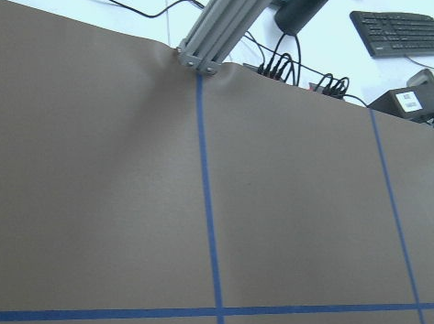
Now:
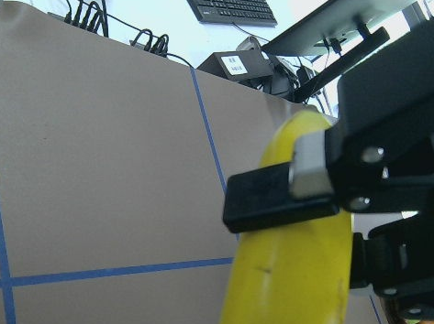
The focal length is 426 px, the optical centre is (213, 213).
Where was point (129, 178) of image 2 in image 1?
[315, 220]
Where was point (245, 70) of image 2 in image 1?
[420, 107]
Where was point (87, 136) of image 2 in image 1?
[281, 181]
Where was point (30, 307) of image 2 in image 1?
out of view
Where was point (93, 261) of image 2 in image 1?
[284, 298]
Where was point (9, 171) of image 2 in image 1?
[223, 213]
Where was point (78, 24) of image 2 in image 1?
[269, 73]
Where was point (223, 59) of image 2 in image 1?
[398, 96]
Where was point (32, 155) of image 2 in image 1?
[239, 199]
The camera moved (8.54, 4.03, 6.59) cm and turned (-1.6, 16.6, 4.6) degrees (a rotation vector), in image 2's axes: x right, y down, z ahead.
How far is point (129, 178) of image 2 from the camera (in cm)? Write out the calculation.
Same point in image 1: (315, 220)
Lens distortion: small
With the camera's turn undone = (315, 220) rotated by (1.6, -16.6, -4.6) degrees = (190, 205)
Shift in x = 190 - 129 = 61 px
Pixels from centre = 190 - 213 = -23 px
Depth = (focal length * move right - pixels from centre * move ahead) / shift = (426 * 8.54 - (-23) * 6.59) / 61 = (3638.04 - (-151.57)) / 61 = 3789.61 / 61 = 62.1 cm
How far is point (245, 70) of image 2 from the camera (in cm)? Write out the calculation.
Same point in image 1: (420, 107)
Lens distortion: small
With the camera's turn undone = (420, 107) rotated by (1.6, -16.6, -4.6) degrees = (275, 94)
Shift in x = 275 - 245 = 30 px
Pixels from centre = 275 - 213 = 62 px
Depth = (focal length * move right - pixels from centre * move ahead) / shift = (426 * 8.54 - 62 * 6.59) / 30 = (3638.04 - 408.58) / 30 = 3229.46 / 30 = 107.6 cm
